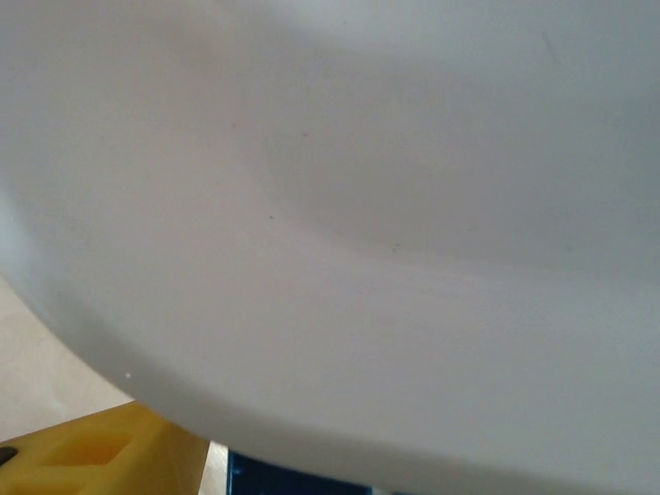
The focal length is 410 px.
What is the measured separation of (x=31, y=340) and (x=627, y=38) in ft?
0.558

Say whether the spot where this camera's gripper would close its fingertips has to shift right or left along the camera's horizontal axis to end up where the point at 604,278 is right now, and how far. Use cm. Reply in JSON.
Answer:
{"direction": "right", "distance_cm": 6.6}

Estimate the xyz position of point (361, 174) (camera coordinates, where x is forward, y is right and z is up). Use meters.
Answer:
(0.100, 0.008, 0.019)

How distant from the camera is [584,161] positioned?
0.318 ft

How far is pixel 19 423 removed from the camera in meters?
0.114

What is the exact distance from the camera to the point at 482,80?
3.80 inches

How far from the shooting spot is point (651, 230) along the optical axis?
9.7cm

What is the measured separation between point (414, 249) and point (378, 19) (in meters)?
0.056

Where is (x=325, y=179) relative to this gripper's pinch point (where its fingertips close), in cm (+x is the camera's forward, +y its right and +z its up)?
(0.6, -0.2, 5.3)

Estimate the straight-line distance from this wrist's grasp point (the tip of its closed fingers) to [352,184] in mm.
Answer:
53

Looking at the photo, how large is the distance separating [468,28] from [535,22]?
0.016 m

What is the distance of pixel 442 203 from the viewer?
0.100 meters

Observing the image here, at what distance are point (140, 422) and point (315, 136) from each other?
72 mm

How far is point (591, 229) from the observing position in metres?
0.098

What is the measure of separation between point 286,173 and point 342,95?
0.93 inches

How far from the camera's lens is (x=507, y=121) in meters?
0.097

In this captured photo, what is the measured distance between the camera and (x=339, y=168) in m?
0.100

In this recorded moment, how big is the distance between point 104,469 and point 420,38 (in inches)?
4.16

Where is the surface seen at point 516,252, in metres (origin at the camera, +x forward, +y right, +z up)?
(0.099, 0.046, 0.000)

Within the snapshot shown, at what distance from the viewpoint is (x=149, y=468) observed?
0.206ft

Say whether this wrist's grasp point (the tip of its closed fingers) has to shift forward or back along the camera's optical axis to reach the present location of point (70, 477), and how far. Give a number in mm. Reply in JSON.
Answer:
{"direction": "back", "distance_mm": 36}

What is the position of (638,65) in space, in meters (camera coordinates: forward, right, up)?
(0.094, 0.072, 0.044)
